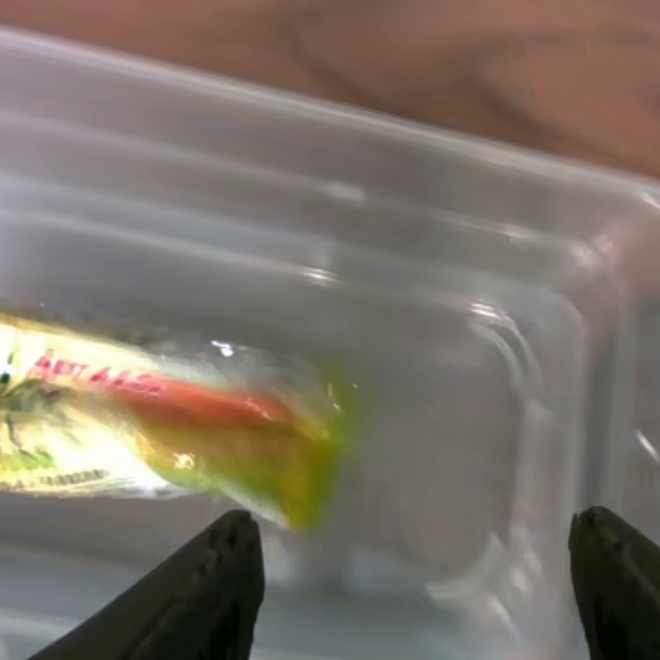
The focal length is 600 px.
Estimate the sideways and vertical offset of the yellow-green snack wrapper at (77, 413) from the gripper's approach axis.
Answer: To center the yellow-green snack wrapper at (77, 413) on the tool axis, the gripper moves 10.1 centimetres to the left and 3.0 centimetres down.
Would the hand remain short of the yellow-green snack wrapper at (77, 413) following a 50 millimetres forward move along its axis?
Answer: Yes.
